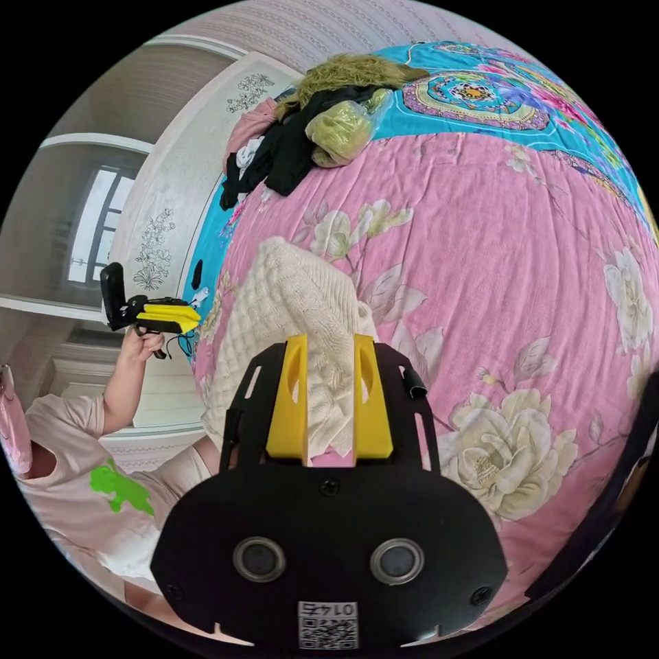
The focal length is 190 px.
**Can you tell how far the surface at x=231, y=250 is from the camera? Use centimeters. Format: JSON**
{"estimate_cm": 55.2}

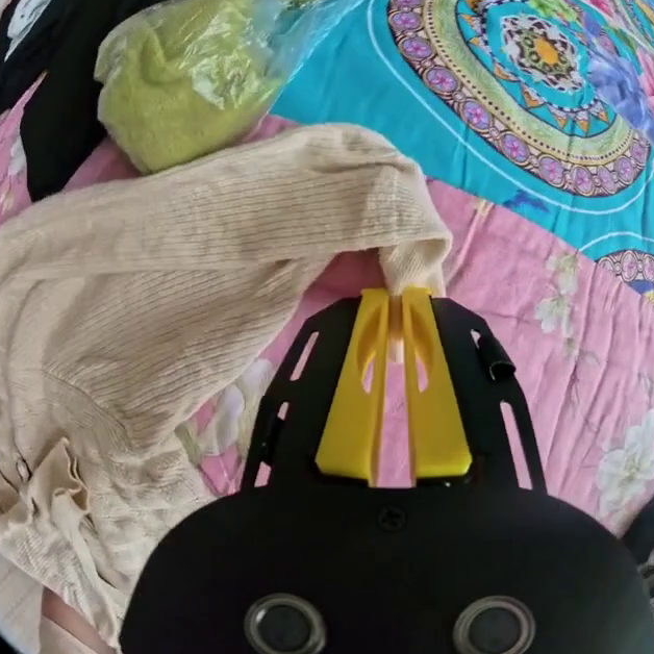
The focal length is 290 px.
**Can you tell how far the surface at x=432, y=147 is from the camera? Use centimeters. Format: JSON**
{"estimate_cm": 17.1}

